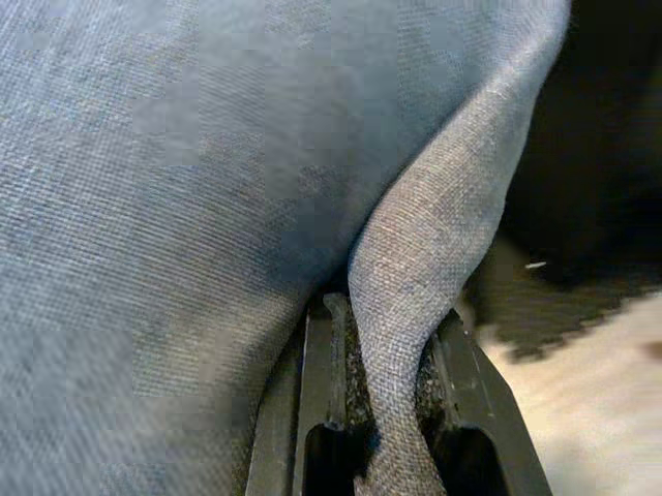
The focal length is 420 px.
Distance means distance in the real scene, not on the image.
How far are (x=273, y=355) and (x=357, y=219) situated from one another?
0.106 ft

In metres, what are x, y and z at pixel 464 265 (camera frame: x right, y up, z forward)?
(0.025, -0.004, 0.080)

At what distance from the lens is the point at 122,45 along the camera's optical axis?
0.074m

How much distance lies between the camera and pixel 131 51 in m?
0.074

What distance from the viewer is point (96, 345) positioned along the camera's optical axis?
0.210ft

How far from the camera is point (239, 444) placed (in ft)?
0.235

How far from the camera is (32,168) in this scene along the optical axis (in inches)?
2.59

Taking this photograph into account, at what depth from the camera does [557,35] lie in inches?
4.24

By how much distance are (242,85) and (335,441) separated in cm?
6.2

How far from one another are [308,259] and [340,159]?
0.021 meters

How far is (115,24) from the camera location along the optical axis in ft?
0.246

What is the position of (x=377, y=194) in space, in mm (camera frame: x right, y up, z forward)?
(10, 10, 90)

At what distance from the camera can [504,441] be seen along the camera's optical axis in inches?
2.38

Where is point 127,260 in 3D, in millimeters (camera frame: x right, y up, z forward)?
(-32, -3, 66)

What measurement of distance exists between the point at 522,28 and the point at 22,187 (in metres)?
0.115

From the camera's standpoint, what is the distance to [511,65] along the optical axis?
10.3cm

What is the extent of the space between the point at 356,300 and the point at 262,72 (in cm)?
4.5

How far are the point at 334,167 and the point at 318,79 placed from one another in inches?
0.69
